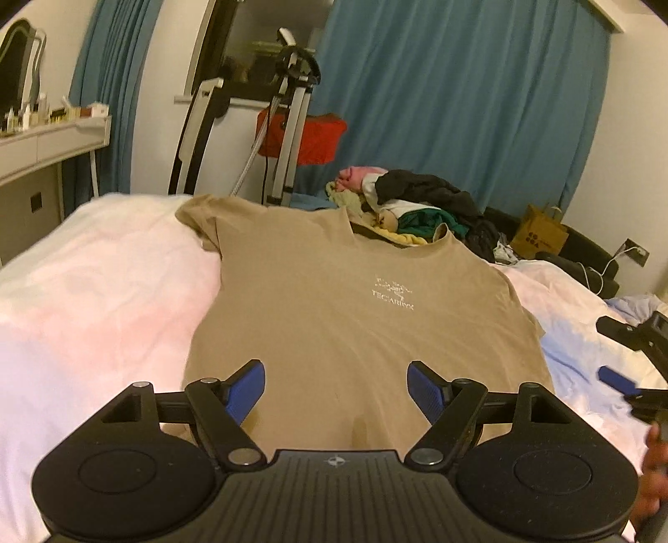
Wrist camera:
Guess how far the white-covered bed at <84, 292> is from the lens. Roughly 0.273 meters
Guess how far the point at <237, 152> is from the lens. Roughly 1.452 meters
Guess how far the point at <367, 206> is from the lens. Roughly 1.307 meters
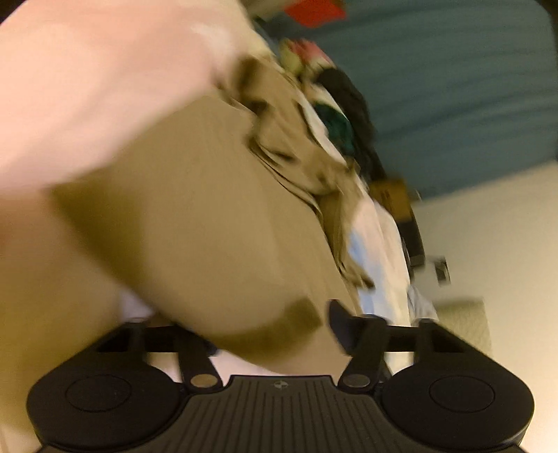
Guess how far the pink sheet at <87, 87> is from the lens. Roughly 0.101 meters
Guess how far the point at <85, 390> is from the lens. Roughly 0.044 meters
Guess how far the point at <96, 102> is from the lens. Roughly 0.105 meters
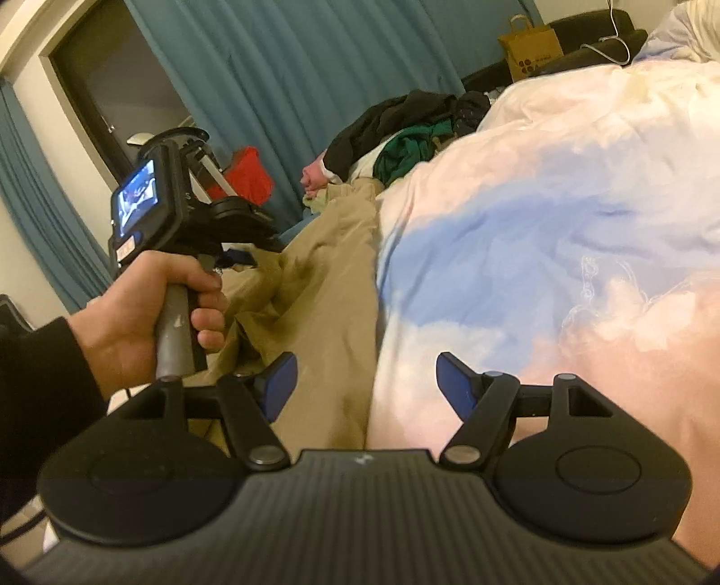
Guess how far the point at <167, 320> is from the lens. Roughly 0.207 meters
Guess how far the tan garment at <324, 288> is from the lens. Roughly 0.345 meters
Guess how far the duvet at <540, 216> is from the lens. Roughly 0.276 meters
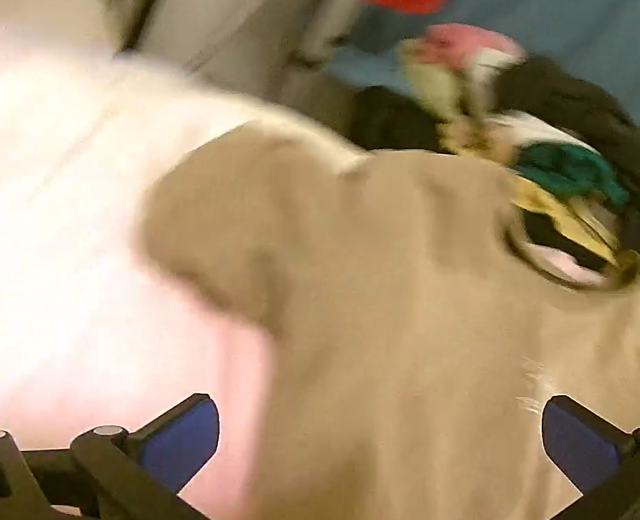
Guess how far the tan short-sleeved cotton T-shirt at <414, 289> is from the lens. Roughly 0.366 meters
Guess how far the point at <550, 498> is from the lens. Roughly 0.307 meters
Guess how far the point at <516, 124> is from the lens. Roughly 1.029 meters
